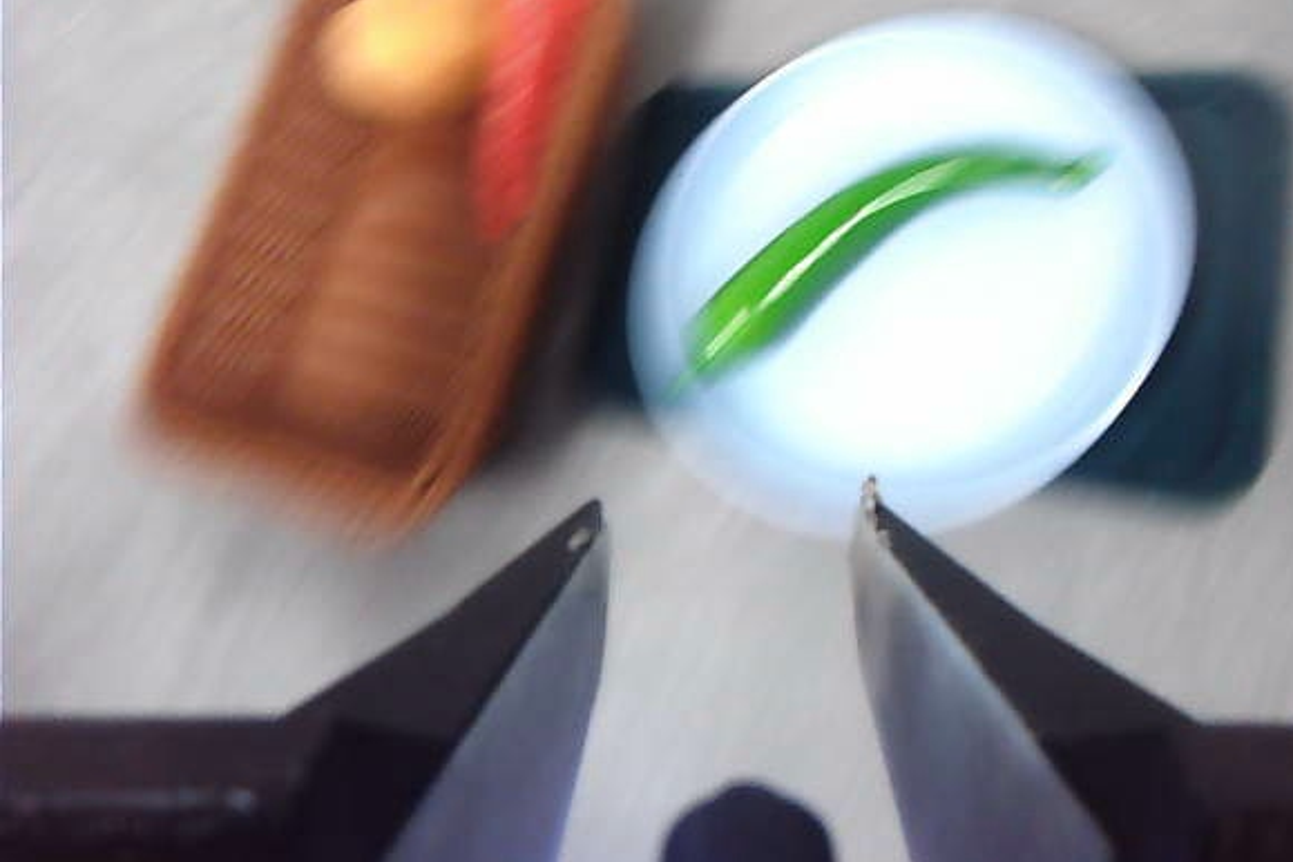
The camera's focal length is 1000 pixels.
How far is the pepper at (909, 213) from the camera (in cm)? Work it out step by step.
Physical span ≈ 14.7 cm
Opposite edges: (686, 330), (1033, 150)
Span in the image = √((1033 - 686)² + (330 - 150)²) = 391 px
Distance = focal length · physical span / span in the image = 1000 · 14.7 / 391 = 37.6 cm
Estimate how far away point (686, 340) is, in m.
0.40
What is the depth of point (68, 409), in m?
0.57
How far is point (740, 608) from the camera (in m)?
0.38
